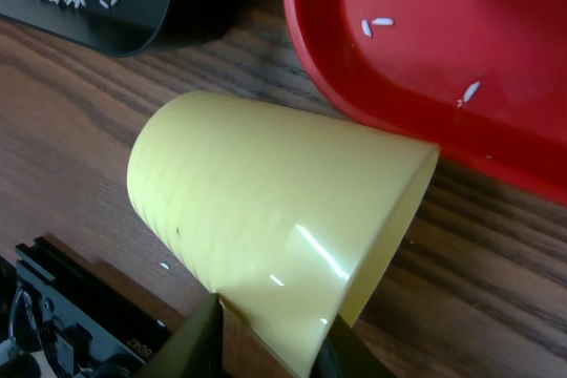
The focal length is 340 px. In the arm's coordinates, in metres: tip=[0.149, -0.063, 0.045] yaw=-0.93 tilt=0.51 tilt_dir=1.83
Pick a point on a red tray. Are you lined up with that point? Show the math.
Red tray: pixel (523, 46)
Where the gripper would land: (264, 310)
Gap right in the picture ≈ 0.055 m
Gap up in the picture ≈ 0.072 m
Picture right, in the arm's axes = (cos(yaw), sin(yaw)) = (cos(-0.93), sin(-0.93)) = (0.598, -0.802)
Picture up, in the arm's axes = (-sin(yaw), cos(yaw)) = (0.802, 0.598)
Move = gap right × picture right + gap up × picture up = 0.055 × (0.598, -0.802) + 0.072 × (0.802, 0.598) = (0.091, -0.001) m
Target = tip + move = (0.149, -0.063) + (0.091, -0.001) = (0.240, -0.064) m
Distance to move = √(0.091² + (-0.001)²) = 0.091 m
Lined up (within 0.02 m)? 0.091 ≥ 0.02, so no
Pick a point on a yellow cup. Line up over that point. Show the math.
Yellow cup: pixel (275, 189)
Where the gripper would land: (264, 310)
Gap right in the picture ≈ 0.005 m
Gap up in the picture ≈ 0.036 m
Picture right, in the arm's axes = (cos(yaw), sin(yaw)) = (cos(-0.93), sin(-0.93)) = (0.598, -0.802)
Picture up, in the arm's axes = (-sin(yaw), cos(yaw)) = (0.802, 0.598)
Move = gap right × picture right + gap up × picture up = 0.005 × (0.598, -0.802) + 0.036 × (0.802, 0.598) = (0.032, 0.018) m
Target = tip + move = (0.149, -0.063) + (0.032, 0.018) = (0.181, -0.045) m
Distance to move = √(0.032² + 0.018²) = 0.037 m
Lined up to begin with (within 0.02 m)? 0.037 ≥ 0.02, so no
